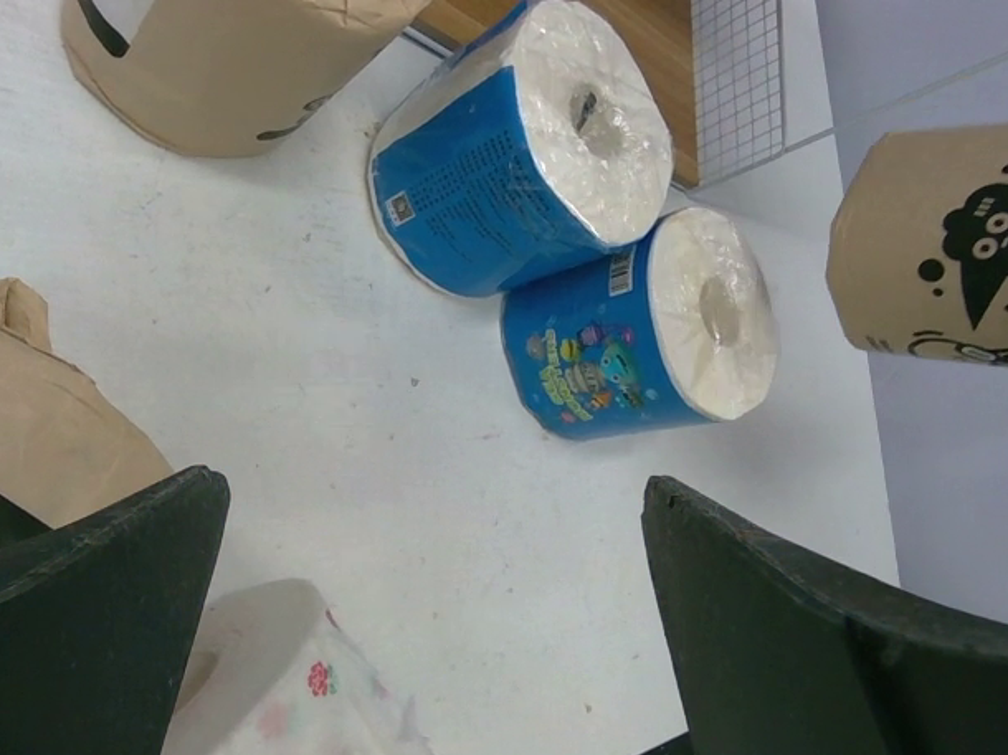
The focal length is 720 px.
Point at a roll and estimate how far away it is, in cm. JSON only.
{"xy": [519, 147], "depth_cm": 28.3}
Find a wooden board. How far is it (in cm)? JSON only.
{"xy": [661, 48], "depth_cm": 52.8}
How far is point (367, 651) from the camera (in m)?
0.322
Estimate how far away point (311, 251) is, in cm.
33.2
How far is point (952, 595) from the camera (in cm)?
69.6
